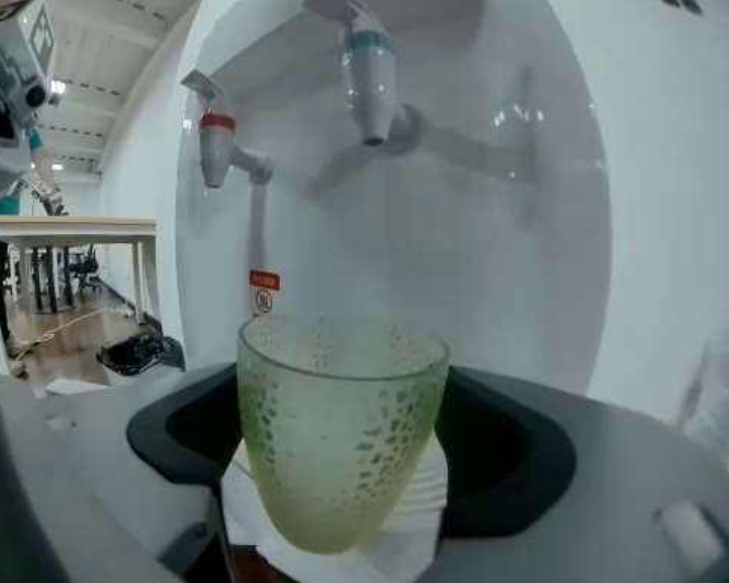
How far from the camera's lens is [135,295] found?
143.0 centimetres

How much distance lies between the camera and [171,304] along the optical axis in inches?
24.40

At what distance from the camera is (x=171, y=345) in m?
0.618

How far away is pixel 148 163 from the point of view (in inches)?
46.66

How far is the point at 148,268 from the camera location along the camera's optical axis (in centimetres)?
131.8

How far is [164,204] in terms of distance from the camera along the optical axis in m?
0.561

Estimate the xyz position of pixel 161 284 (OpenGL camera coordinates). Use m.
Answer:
(-0.721, 0.001, -0.642)

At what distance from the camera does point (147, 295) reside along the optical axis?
140.9 cm

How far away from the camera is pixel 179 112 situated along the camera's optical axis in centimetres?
47.3

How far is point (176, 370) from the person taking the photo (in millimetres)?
580
